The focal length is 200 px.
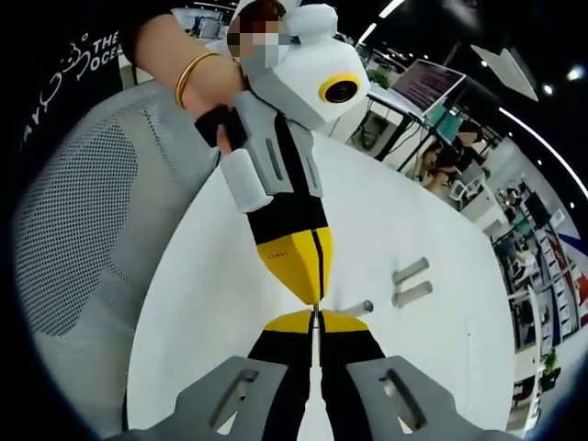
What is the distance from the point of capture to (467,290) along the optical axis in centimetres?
35.7

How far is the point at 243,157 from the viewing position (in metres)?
0.083

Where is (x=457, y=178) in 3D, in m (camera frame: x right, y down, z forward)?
(1.783, -0.537, 1.752)

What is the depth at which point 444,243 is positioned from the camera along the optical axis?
42.3 cm

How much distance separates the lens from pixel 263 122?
9.6 cm

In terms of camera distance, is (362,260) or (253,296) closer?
(253,296)

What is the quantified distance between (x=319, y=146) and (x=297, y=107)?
13.49 inches

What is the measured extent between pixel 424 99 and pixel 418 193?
12.76 inches

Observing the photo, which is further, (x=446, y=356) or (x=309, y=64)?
(x=446, y=356)

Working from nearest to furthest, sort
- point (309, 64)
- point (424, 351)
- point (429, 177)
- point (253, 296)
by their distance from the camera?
1. point (309, 64)
2. point (253, 296)
3. point (424, 351)
4. point (429, 177)

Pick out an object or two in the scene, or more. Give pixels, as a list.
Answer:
- cotter pin (314, 313)
- mesh chair (84, 239)

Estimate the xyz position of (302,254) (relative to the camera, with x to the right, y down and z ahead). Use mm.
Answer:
(-2, 16, 97)

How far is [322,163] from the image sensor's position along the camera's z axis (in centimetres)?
39.6

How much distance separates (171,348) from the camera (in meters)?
0.125

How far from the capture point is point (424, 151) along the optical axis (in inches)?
69.89

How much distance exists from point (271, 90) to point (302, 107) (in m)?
0.029

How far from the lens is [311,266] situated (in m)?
0.100

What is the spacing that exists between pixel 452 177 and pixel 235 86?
8.088 ft
